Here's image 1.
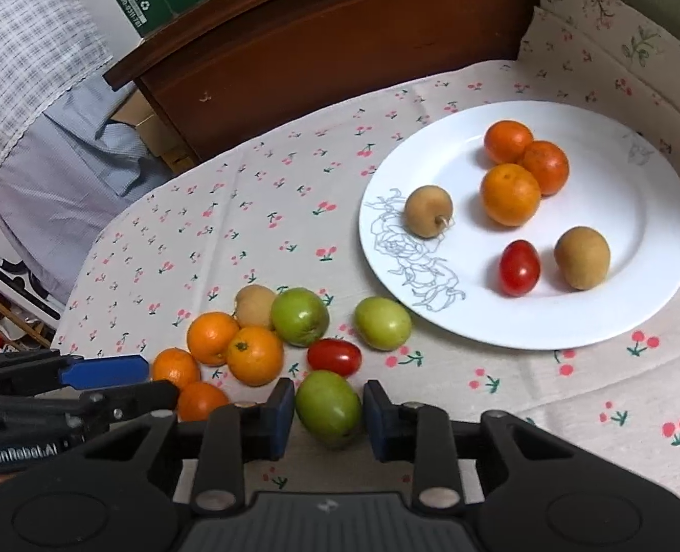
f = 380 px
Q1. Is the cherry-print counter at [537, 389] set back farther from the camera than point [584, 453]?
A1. Yep

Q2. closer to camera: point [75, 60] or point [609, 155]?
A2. Point [609, 155]

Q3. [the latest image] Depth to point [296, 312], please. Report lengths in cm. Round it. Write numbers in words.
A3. Nineteen centimetres

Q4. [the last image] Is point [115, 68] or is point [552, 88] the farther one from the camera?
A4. Point [115, 68]

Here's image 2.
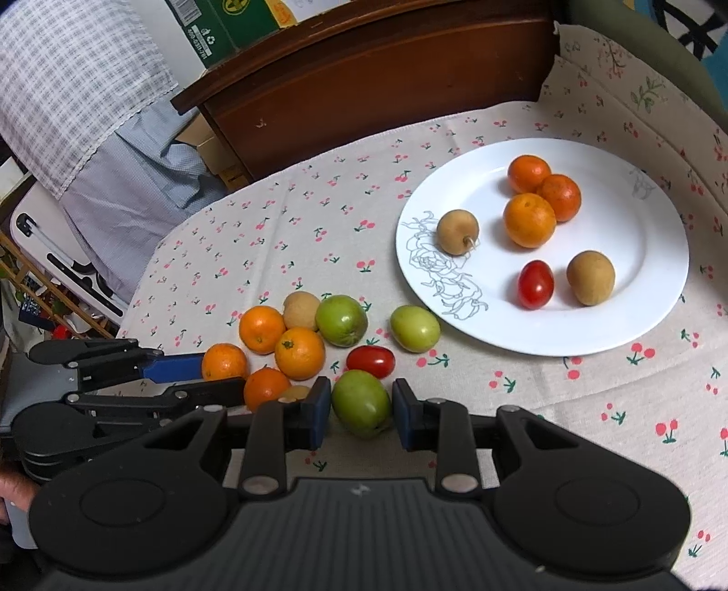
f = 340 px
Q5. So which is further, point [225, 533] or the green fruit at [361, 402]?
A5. The green fruit at [361, 402]

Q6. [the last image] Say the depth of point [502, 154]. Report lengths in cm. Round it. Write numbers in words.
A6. Twenty-five centimetres

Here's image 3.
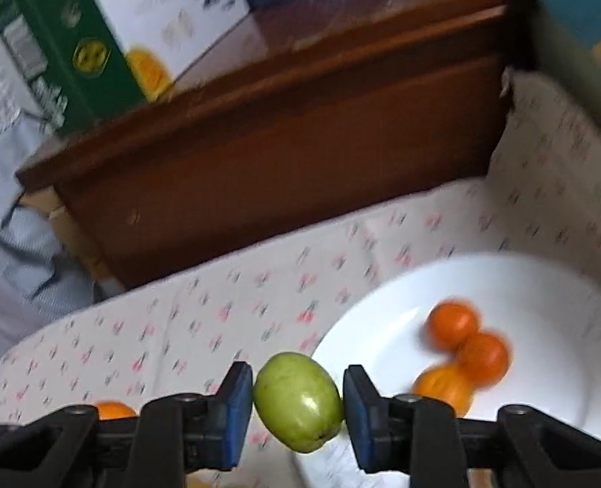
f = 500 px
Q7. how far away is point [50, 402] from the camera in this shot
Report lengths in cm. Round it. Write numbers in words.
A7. Forty-one centimetres

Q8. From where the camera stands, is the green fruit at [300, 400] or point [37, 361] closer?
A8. The green fruit at [300, 400]

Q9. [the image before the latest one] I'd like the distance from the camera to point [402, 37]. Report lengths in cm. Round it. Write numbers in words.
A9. Twenty-seven centimetres

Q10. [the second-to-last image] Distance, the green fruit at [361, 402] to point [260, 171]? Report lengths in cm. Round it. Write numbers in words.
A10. Forty-one centimetres

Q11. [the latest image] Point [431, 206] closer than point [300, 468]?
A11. Nope

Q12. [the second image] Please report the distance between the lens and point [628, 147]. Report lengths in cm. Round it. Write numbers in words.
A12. Nineteen centimetres

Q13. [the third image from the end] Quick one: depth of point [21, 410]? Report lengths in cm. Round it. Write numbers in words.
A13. Twelve centimetres

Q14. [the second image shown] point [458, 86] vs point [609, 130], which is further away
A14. Point [458, 86]

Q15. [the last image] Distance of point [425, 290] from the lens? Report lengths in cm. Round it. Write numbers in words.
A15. Thirty-four centimetres

